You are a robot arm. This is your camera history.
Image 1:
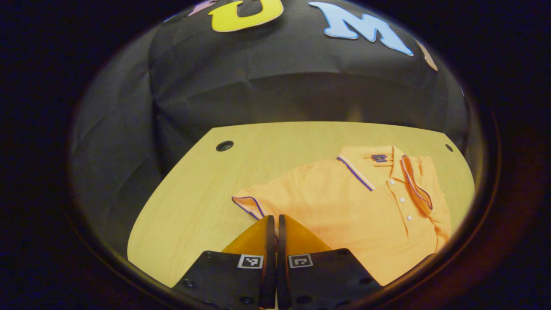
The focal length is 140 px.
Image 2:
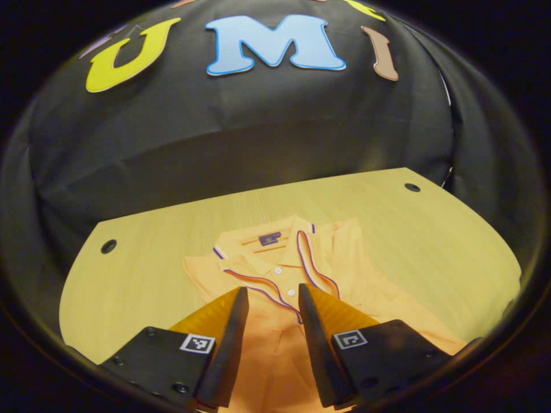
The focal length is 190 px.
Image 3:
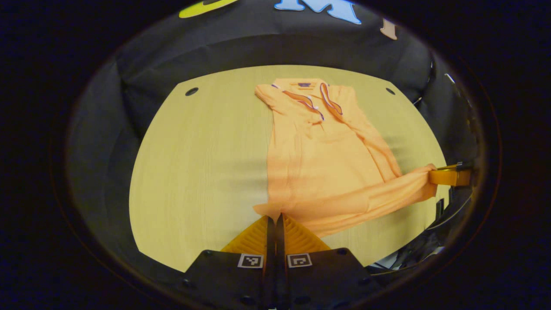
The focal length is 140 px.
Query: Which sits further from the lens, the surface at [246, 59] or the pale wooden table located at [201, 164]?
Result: surface at [246, 59]
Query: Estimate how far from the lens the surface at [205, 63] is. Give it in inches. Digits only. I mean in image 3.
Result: 15.9
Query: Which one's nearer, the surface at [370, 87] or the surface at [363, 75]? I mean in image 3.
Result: surface at [370, 87]
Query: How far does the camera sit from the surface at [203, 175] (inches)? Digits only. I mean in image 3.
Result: 9.2
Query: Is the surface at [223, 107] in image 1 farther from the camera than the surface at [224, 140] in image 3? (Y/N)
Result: Y
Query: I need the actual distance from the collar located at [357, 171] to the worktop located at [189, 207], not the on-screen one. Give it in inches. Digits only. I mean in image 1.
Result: 13.9
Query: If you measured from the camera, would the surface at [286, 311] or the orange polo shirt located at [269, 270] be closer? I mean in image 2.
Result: surface at [286, 311]
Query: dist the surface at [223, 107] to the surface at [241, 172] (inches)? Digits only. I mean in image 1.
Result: 14.5
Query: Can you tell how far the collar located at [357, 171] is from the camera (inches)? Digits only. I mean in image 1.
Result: 9.6
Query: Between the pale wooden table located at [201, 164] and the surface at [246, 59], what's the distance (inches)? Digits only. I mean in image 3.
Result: 19.4
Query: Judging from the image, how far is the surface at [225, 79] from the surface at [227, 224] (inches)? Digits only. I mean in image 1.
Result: 21.4
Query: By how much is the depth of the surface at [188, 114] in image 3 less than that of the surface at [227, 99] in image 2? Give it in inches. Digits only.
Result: 2.8
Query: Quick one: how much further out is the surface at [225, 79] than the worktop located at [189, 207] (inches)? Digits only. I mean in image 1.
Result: 8.1
